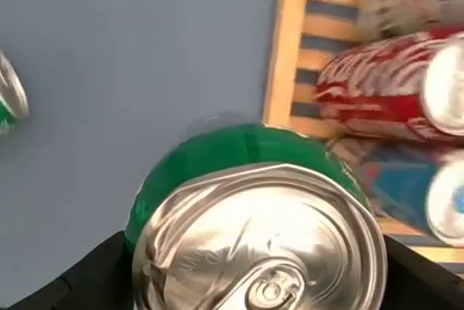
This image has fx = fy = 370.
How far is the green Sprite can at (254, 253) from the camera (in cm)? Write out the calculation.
Actual size ≈ 5.3 cm
Endpoints: (131, 272), (381, 234)
Size in pixels = √((381 - 131)² + (272 - 234)²) = 253 px
Distance from the camera = focal length · actual size / size in pixels = 370 · 5.3 / 253 = 7.8 cm
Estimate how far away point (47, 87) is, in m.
0.270
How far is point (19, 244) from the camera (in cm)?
28.4
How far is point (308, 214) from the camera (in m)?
0.076
